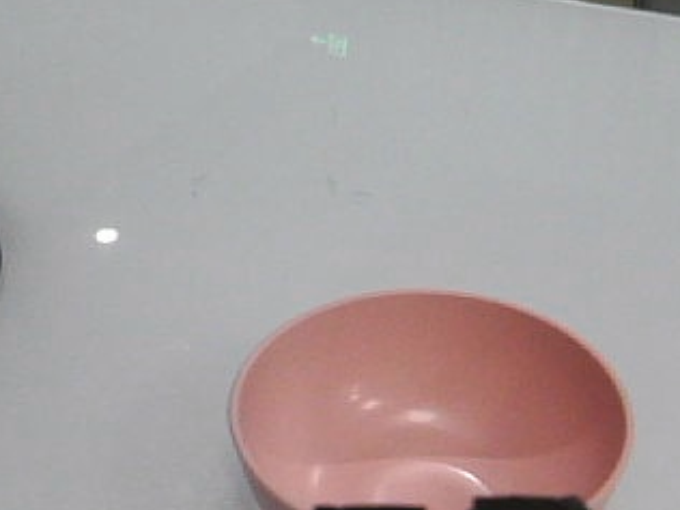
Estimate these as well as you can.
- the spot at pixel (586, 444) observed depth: 37 centimetres.
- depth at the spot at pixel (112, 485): 40 centimetres.
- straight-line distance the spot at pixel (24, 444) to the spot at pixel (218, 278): 13 centimetres.
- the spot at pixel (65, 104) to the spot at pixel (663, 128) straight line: 38 centimetres.
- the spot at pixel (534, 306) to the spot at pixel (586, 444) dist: 14 centimetres.
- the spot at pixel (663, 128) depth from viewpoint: 67 centimetres.
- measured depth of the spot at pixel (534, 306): 50 centimetres.
